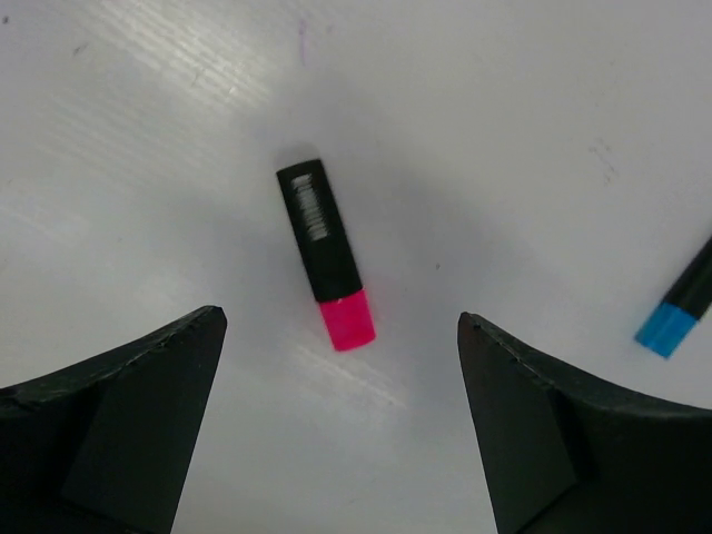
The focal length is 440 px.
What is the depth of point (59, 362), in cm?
23.4
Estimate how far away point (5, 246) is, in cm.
21.1
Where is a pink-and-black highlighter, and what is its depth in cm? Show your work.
Pixel: (327, 258)
Edge pixels: (297, 165), (356, 347)
Span in pixels = √((356 − 297)² + (347 − 165)²) = 191 px
Actual span ≈ 10.4 cm
Distance = focal length × actual span / span in pixels = 440 × 10.4 / 191 = 24.0 cm
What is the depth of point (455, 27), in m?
0.214
